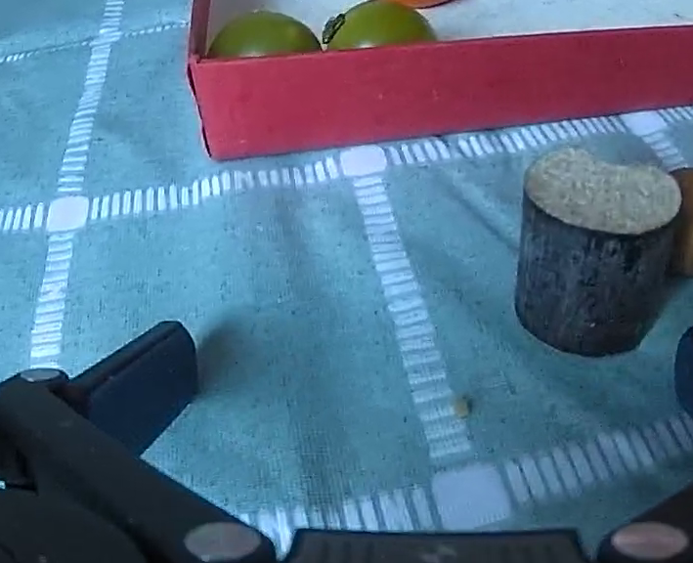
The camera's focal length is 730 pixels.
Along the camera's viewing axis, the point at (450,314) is 7 inches out.
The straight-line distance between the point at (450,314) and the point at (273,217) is 2 inches.
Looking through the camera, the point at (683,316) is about 6 inches away.
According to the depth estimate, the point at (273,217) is 8 inches from the camera.
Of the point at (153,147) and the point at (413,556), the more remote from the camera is the point at (153,147).
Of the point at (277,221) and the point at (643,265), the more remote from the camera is the point at (277,221).
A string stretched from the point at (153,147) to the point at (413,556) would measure 7 inches.
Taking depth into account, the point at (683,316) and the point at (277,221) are 4 inches apart.
